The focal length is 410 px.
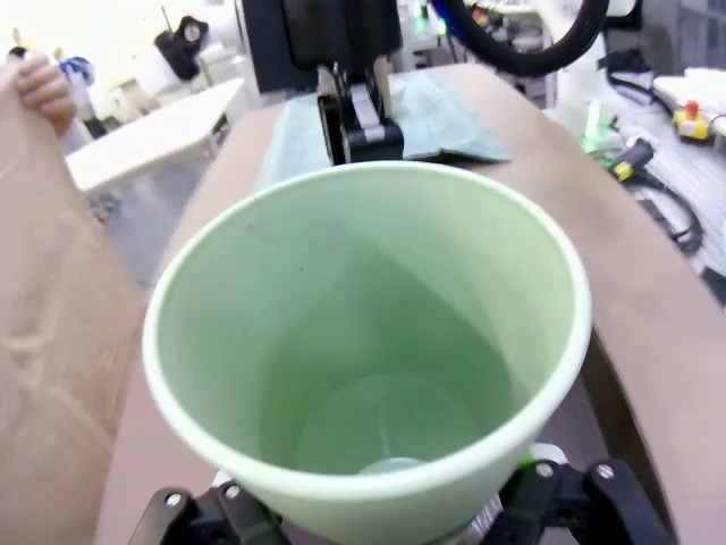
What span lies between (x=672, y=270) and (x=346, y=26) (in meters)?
0.366

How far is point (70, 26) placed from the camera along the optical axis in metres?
3.627

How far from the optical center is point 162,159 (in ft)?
3.387

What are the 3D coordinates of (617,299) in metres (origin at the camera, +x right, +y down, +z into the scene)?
(0.232, 0.018, 0.323)

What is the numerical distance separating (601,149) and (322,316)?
2.815 feet

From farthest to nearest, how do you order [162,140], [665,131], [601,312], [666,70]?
[666,70] > [162,140] > [665,131] > [601,312]

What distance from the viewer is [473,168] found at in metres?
0.522

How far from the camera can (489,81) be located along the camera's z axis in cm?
77.0

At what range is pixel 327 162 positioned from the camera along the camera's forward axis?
60.4cm

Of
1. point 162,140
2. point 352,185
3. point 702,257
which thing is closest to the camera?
point 352,185

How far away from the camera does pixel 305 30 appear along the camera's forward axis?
0.179 m

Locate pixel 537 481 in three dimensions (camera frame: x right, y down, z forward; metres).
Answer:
(0.044, 0.051, 0.089)

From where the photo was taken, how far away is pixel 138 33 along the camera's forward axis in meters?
3.869

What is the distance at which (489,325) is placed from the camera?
12.4 centimetres

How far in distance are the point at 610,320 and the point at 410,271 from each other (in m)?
0.269

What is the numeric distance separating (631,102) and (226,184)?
107.7 centimetres

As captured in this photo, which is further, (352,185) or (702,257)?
(702,257)

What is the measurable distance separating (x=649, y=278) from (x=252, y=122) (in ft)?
2.754

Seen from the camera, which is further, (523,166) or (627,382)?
(523,166)

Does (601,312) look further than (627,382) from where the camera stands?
Yes

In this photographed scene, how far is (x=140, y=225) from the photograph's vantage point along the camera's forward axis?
115.31 inches

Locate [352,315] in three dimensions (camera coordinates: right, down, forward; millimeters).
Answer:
(-3, 13, 145)

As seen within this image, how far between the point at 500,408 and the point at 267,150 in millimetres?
694
